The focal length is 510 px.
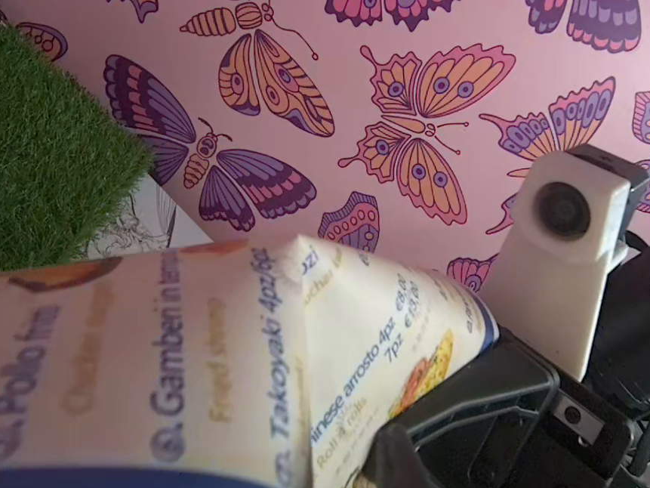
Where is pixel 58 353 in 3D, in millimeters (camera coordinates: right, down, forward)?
(-39, 14, 80)

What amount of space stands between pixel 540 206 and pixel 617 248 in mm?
37

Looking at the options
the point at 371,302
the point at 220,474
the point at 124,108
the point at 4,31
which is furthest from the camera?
the point at 124,108

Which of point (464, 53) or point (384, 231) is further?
point (384, 231)

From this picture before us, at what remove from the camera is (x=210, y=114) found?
2.275ft

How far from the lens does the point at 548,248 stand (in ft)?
0.661

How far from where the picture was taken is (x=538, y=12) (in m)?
0.586

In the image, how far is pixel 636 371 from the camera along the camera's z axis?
10.20 inches

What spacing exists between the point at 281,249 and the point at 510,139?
626 mm

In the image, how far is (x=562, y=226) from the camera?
0.196 metres

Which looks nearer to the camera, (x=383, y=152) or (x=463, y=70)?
(x=463, y=70)

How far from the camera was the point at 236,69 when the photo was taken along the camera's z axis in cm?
65.9

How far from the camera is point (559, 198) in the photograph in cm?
19.2

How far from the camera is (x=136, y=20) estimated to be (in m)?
0.642

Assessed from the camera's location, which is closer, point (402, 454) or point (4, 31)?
point (402, 454)

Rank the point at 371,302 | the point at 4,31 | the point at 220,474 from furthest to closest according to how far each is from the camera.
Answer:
1. the point at 4,31
2. the point at 371,302
3. the point at 220,474

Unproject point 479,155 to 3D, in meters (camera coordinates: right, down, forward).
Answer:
(0.212, -0.116, 0.682)

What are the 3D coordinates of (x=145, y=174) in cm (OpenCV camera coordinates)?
(-22.4, -8.5, 64.3)

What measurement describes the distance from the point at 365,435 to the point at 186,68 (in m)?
0.611

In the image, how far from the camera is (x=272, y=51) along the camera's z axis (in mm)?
642

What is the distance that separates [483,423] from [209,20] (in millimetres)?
584

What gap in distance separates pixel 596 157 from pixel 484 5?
18.33 inches

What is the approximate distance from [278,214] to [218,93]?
0.606ft
